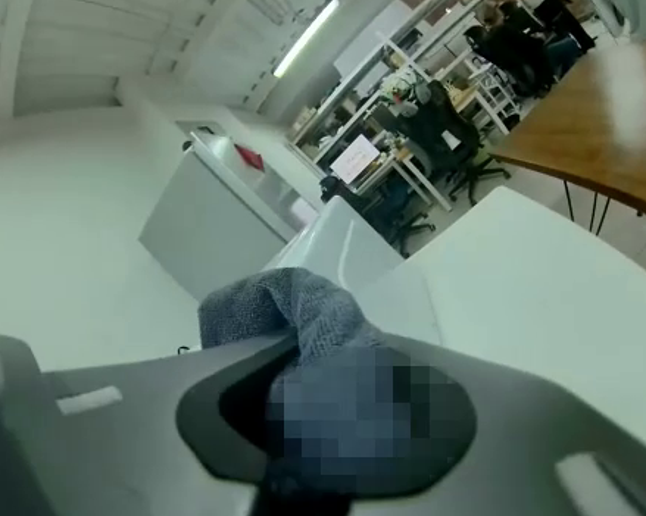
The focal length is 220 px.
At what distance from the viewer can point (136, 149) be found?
1.153 meters

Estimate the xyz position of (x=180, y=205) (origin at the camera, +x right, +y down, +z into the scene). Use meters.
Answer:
(-0.546, -0.187, 0.753)

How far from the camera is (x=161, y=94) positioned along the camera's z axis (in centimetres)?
125.7

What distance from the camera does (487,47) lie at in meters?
1.057

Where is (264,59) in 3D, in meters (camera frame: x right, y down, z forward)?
(-0.846, -2.648, 2.255)

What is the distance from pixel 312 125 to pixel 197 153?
2662 millimetres

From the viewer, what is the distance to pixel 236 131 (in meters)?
1.777

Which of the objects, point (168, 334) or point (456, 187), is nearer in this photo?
point (168, 334)

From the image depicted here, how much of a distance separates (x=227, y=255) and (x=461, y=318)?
76.3cm

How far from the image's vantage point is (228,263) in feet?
2.691

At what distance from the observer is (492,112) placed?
135.5cm

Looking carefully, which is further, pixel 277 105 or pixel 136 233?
pixel 277 105

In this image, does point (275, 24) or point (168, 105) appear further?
point (275, 24)

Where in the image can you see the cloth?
(284, 305)

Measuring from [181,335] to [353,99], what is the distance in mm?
3322

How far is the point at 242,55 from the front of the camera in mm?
1916

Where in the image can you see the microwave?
[342,238]

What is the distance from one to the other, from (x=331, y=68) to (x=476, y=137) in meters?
2.956

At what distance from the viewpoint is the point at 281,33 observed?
197.7 cm
